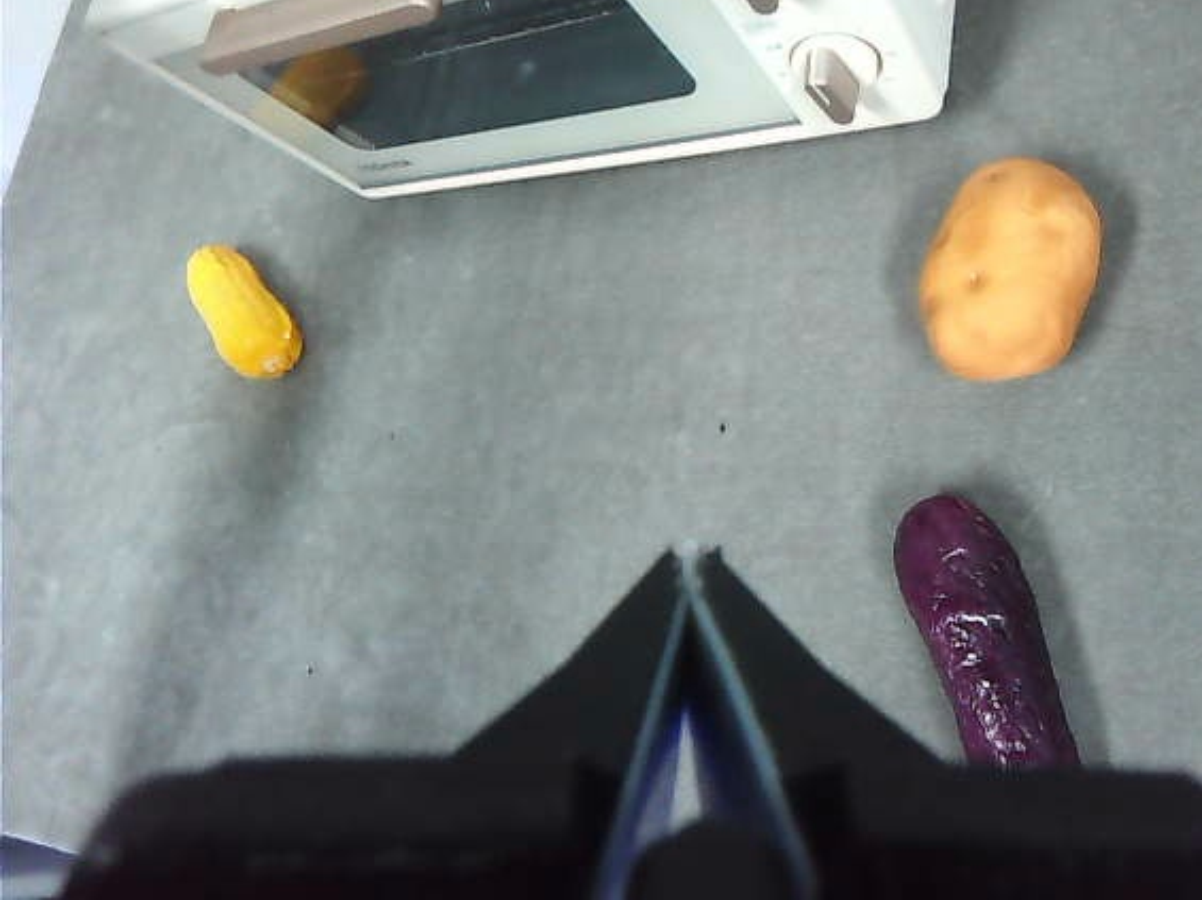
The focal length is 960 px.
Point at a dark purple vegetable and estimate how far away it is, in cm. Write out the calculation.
Location: (962, 581)
Edge pixels: (932, 658), (1037, 617)
Apparent span = sqrt((1037 - 932)^2 + (658 - 617)^2) = 113 px
True span: about 4.1 cm
Depth = focal length * true span / apparent span = 960 * 4.1 / 113 = 34.8 cm
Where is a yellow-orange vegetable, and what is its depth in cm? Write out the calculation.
Location: (1009, 273)
Edge pixels: (970, 377), (1050, 164)
Apparent span = sqrt((1050 - 970)^2 + (377 - 164)^2) = 228 px
True span: about 8.9 cm
Depth = focal length * true span / apparent span = 960 * 8.9 / 228 = 37.5 cm
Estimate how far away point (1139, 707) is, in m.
0.34
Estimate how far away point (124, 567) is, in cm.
64.0
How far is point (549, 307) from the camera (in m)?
0.53
